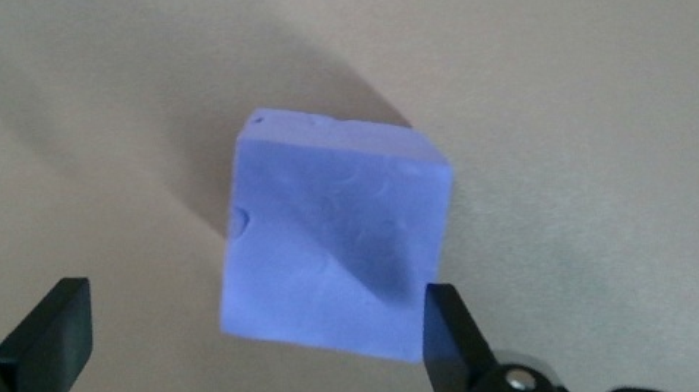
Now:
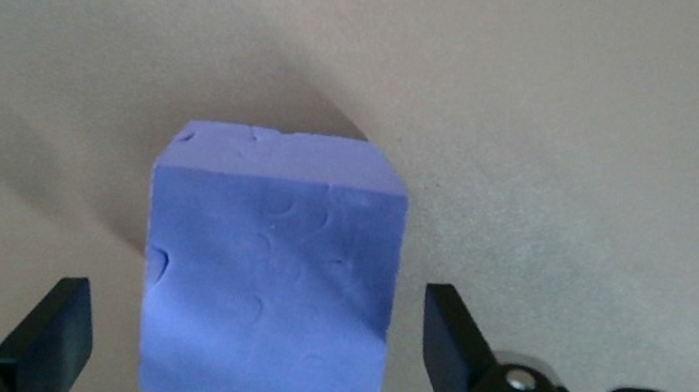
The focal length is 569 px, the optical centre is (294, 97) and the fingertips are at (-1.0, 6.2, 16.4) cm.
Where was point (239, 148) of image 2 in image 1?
[303, 129]
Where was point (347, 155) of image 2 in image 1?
[396, 138]
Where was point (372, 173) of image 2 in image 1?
[419, 151]
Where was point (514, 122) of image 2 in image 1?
[543, 113]
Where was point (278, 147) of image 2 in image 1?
[336, 129]
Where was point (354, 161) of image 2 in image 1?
[403, 142]
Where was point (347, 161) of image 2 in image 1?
[396, 142]
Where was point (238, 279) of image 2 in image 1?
[307, 235]
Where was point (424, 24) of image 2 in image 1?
[463, 24]
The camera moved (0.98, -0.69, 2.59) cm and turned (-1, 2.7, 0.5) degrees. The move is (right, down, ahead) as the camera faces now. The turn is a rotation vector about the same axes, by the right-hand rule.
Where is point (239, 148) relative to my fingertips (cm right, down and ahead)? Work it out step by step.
Same point in image 1: (303, 129)
Lens distortion: small
Without the rotation = (303, 129) rotated by (1, -2.7, -0.5) degrees = (276, 119)
Disparity in x = 276 - 239 = 37 px
Pixels from centre = 276 - 294 = -18 px
Depth = (focal length * move right - pixels from centre * move ahead) / disparity = (569 * 0.98 - (-18) * 2.59) / 37 = (557.62 - (-46.62)) / 37 = 604.24 / 37 = 16.3 cm
Right of the camera = (x - centre x) * depth / focal length = (239 - 294) * 16.3 / 569 = -1.6 cm
Down from the camera = (y - centre y) * depth / focal length = (148 - 97) * 16.3 / 569 = 1.5 cm
From the fingertips = (right, down, depth) - fingertips = (-1.6, 1.5, 16.3) - (-1.0, 6.2, 16.4) = (-0.6, -4.7, -0.1) cm
Would closing now pinch that exact spot? no
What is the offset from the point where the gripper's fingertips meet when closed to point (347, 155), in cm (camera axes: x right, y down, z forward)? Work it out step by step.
Same point in image 1: (396, 138)
Lens distortion: small
Without the rotation = (396, 138) rotated by (1, -2.7, -0.5) degrees = (369, 127)
Disparity in y = 127 - 155 = -28 px
Pixels from centre = 127 - 97 = 30 px
Depth = (focal length * move down - pixels from centre * move ahead) / disparity = (569 * (-0.69) - 30 * 2.59) / (-28) = (-392.61 - 77.7) / (-28) = -470.31 / (-28) = 16.8 cm
Right of the camera = (x - centre x) * depth / focal length = (347 - 294) * 16.8 / 569 = 1.6 cm
Down from the camera = (y - centre y) * depth / focal length = (155 - 97) * 16.8 / 569 = 1.7 cm
From the fingertips = (right, down, depth) - fingertips = (1.6, 1.7, 16.8) - (-1.0, 6.2, 16.4) = (2.6, -4.5, 0.4) cm
Would closing now pinch that exact spot? no
